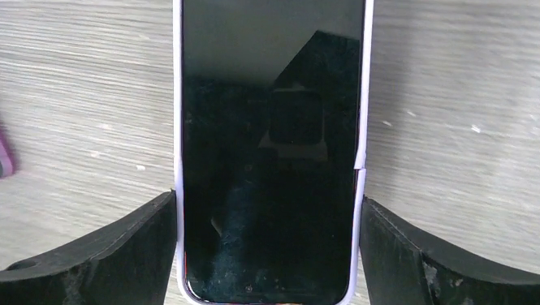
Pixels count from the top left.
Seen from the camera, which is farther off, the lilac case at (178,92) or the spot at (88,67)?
spot at (88,67)
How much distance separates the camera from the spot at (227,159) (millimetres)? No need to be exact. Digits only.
130
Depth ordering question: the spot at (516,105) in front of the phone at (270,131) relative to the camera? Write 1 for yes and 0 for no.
0
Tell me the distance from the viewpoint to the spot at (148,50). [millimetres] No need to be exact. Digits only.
197
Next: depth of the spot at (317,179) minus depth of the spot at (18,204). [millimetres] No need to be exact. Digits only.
-137
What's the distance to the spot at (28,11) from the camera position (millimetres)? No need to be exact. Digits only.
214
